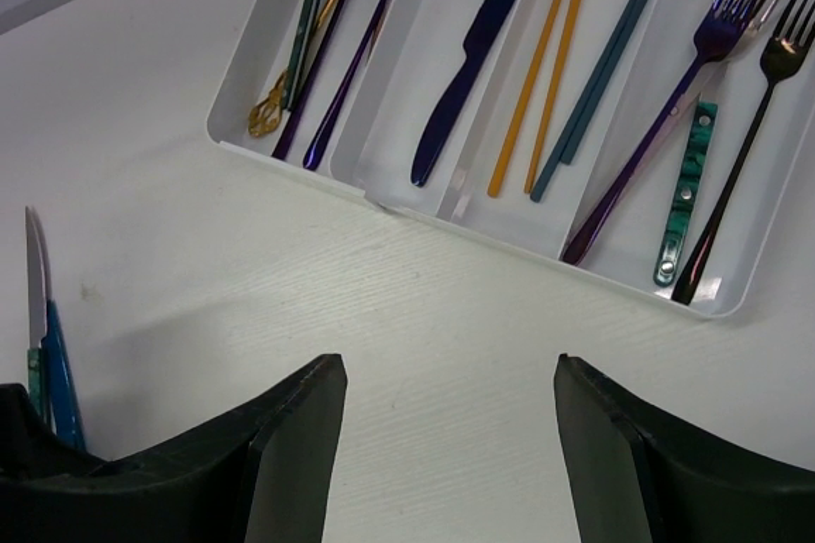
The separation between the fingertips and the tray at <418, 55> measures 12.1 inches.
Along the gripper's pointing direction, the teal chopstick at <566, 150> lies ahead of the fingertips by 8.7 inches.
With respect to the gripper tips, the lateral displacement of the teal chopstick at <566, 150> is 3.0 inches to the right.
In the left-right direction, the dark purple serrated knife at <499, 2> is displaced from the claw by 1.4 inches to the right.
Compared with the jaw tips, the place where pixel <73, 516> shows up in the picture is lower.
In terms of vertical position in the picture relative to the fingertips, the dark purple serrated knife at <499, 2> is further up.
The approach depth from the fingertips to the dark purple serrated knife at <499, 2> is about 12.4 inches.
